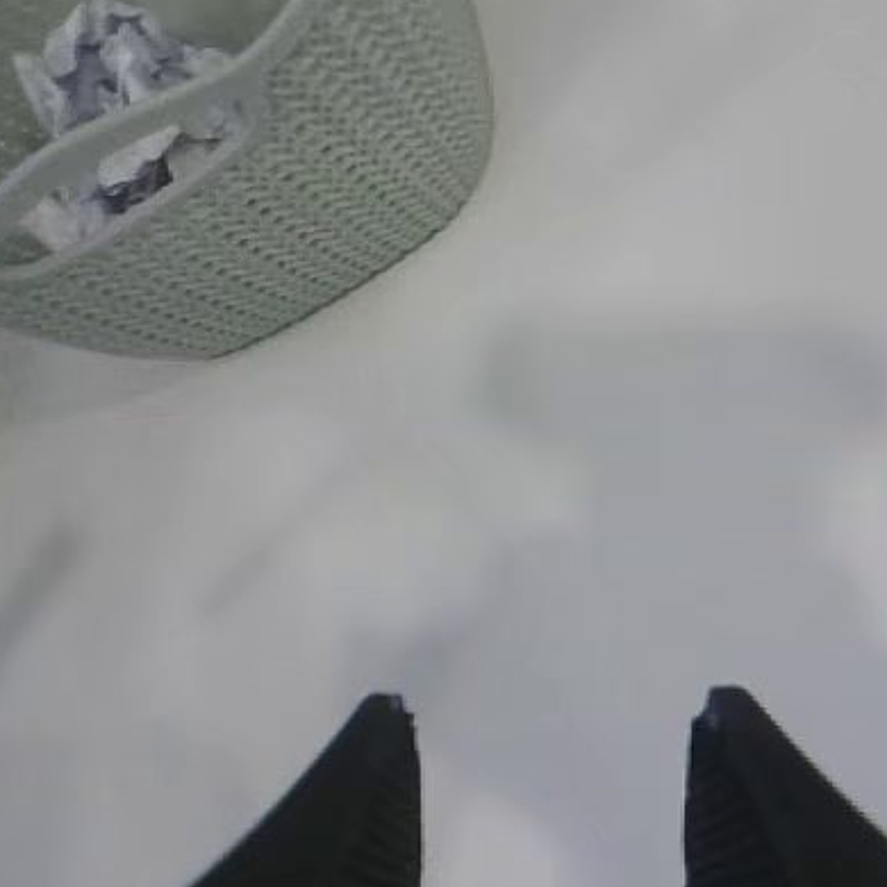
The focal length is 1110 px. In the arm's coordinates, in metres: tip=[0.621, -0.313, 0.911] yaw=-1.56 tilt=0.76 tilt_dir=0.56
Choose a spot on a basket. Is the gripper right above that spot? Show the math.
Basket: at (355, 83)
Going straight down, the gripper lands at: (798, 715)
Error right in the image ≈ -0.070 m
Error up in the image ≈ 0.129 m
Image right, in the arm's axes = (cos(yaw), sin(yaw)) = (cos(-1.56), sin(-1.56)) = (0.011, -1.000)
Image up, in the arm's axes = (-sin(yaw), cos(yaw)) = (1.000, 0.011)
Move = error right × image right + error up × image up = -0.070 × (0.011, -1.000) + 0.129 × (1.000, 0.011) = (0.128, 0.071) m
New position = tip + move = (0.621, -0.313) + (0.128, 0.071) = (0.749, -0.242) m
Distance to move = √(0.128² + 0.071²) = 0.146 m
Lined up (within 0.02 m)? 0.146 ≥ 0.02, so no
